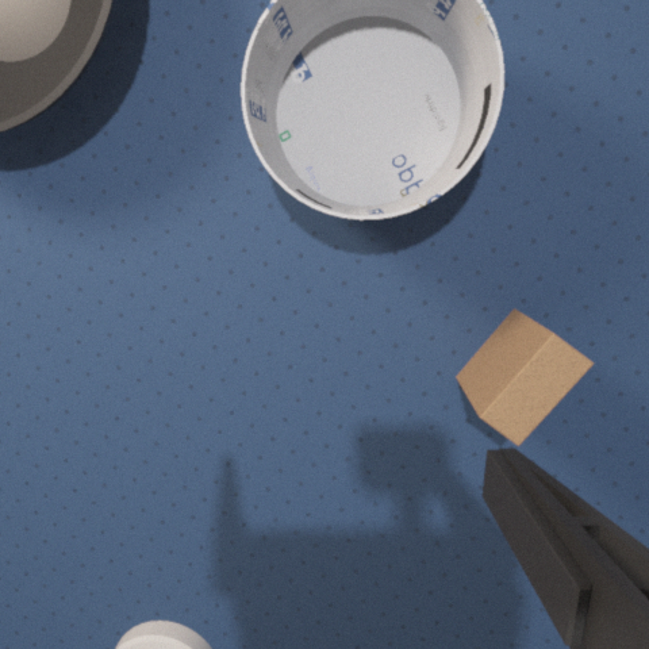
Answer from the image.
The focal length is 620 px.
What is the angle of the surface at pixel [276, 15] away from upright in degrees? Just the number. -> 4
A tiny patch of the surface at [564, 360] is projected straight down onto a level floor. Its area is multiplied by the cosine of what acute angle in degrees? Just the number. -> 0
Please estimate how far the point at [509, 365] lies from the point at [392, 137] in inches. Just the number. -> 6.4
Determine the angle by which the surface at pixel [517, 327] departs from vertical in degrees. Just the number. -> 0
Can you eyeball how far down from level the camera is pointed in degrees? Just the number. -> 79
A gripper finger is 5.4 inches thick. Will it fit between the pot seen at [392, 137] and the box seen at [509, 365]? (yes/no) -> no
